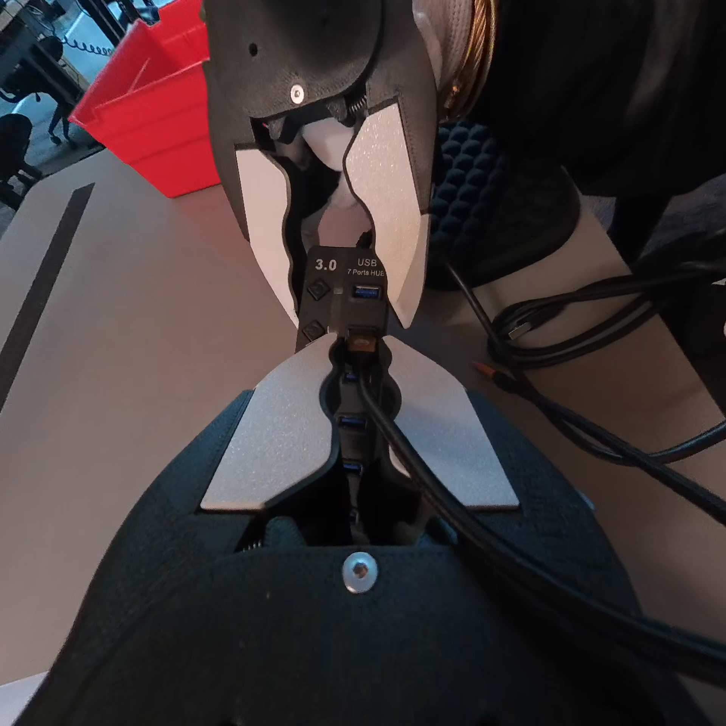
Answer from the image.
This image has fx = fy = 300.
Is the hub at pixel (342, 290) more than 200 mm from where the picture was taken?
no

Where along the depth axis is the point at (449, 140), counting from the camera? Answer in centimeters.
approximately 25 cm

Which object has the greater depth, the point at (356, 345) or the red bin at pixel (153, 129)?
the red bin at pixel (153, 129)

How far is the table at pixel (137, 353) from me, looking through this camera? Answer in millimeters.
approximately 289 mm

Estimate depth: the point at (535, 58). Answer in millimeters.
approximately 168 mm

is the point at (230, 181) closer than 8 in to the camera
yes

